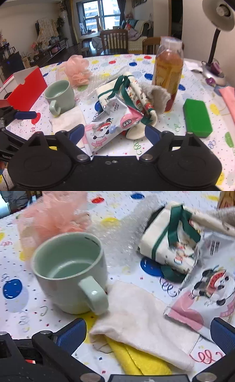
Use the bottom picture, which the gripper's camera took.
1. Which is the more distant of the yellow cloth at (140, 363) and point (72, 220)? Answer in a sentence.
Comparing the yellow cloth at (140, 363) with point (72, 220), the object at greater depth is point (72, 220).
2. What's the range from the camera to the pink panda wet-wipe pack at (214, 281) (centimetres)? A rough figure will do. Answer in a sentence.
From the lens, the pink panda wet-wipe pack at (214, 281) is about 22 centimetres away.
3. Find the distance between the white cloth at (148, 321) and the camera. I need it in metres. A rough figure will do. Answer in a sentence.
The camera sees the white cloth at (148, 321) at a depth of 0.21 metres.
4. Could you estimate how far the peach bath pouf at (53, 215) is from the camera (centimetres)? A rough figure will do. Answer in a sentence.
The camera sees the peach bath pouf at (53, 215) at a depth of 28 centimetres.
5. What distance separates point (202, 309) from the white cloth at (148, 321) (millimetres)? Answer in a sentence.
A string stretched from point (202, 309) to the white cloth at (148, 321) would measure 62 millimetres.
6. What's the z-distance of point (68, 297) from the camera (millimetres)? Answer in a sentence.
Point (68, 297) is at a depth of 211 millimetres.
